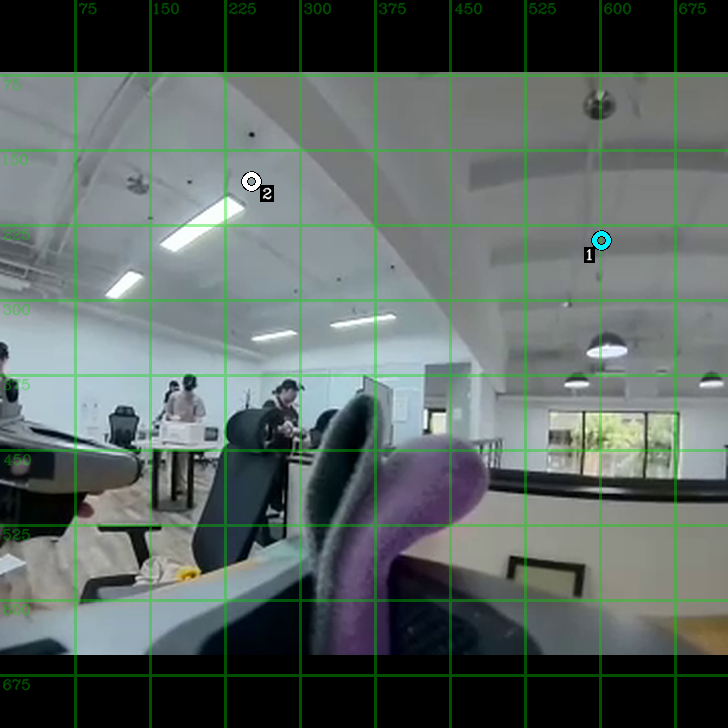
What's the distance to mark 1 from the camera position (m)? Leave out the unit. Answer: 3.16
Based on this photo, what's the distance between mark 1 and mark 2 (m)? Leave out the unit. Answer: 4.09
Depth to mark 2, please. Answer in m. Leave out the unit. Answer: 2.90
